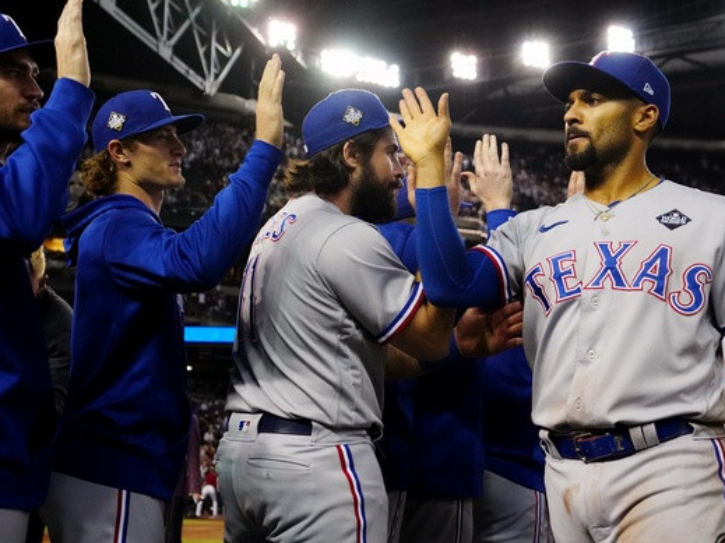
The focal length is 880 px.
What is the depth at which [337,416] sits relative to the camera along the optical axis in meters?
2.57

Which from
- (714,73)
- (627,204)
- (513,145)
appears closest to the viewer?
(627,204)

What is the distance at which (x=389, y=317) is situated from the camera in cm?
258

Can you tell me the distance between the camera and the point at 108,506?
2.50 metres

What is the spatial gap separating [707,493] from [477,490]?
1.35m

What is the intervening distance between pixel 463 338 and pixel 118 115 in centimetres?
146

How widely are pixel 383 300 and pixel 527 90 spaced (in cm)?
2744

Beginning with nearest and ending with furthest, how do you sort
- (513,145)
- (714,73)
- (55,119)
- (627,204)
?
1. (55,119)
2. (627,204)
3. (714,73)
4. (513,145)

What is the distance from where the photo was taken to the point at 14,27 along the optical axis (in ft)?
8.51

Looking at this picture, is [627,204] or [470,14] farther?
[470,14]

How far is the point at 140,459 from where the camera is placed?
8.40 ft

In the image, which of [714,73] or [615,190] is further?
[714,73]

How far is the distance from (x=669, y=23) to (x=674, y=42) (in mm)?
1529

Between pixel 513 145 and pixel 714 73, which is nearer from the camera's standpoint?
pixel 714 73

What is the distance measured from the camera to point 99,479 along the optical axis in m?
2.52

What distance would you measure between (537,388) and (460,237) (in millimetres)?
517

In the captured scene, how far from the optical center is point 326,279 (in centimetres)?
265

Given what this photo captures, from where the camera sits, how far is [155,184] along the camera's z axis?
10.3ft

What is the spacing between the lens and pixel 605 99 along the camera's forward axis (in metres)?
2.81

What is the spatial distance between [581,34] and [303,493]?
2839cm

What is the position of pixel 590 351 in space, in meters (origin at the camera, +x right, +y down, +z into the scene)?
(0.64, 0.22, 2.47)

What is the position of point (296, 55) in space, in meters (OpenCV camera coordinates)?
(-1.97, -6.48, 26.40)

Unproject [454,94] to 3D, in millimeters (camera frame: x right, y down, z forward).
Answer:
(3049, -5872, 29315)
